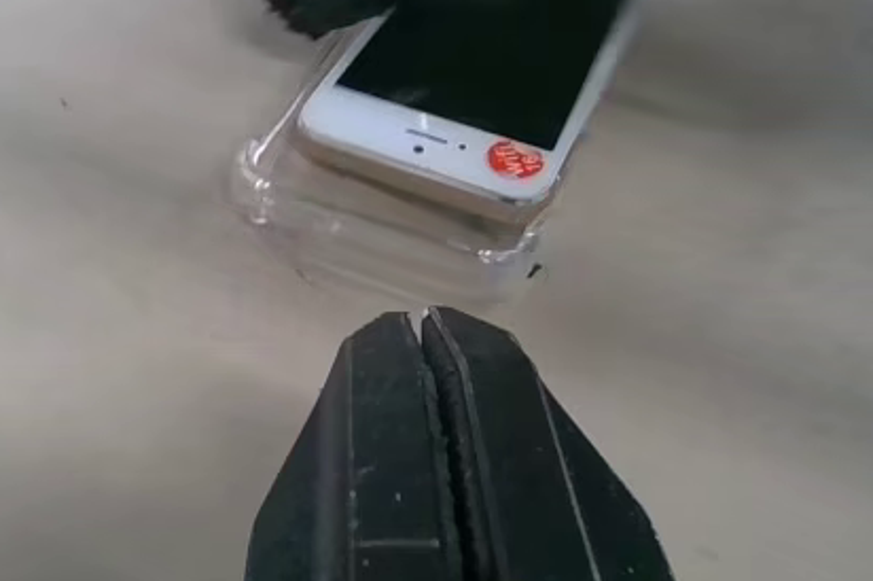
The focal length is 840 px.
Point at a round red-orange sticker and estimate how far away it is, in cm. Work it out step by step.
Pixel: (511, 160)
Opposite edges: (488, 151), (539, 171)
Size in pixels = sqrt((539 - 488)^2 + (171 - 151)^2) = 55 px
Actual size: about 1.1 cm
Distance from the camera = focal length * actual size / size in pixels = 840 * 1.1 / 55 = 16.8 cm
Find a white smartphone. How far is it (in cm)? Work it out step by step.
Pixel: (465, 92)
Opposite edges: (412, 0), (600, 94)
Size in pixels = sqrt((600 - 412)^2 + (94 - 0)^2) = 210 px
Actual size: about 4.6 cm
Distance from the camera = focal length * actual size / size in pixels = 840 * 4.6 / 210 = 18.4 cm
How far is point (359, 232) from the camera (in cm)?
15.9
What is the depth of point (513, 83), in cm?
17.4
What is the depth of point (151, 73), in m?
0.18
